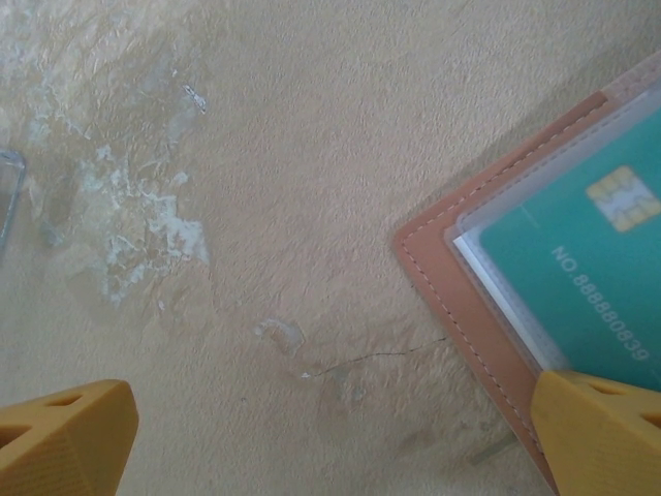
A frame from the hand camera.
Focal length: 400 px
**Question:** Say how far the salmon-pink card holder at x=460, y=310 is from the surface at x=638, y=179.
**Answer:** 4.8 cm

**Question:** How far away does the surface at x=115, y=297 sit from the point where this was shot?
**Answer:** 13.1 cm

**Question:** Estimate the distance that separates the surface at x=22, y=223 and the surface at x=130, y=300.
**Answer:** 5.5 cm

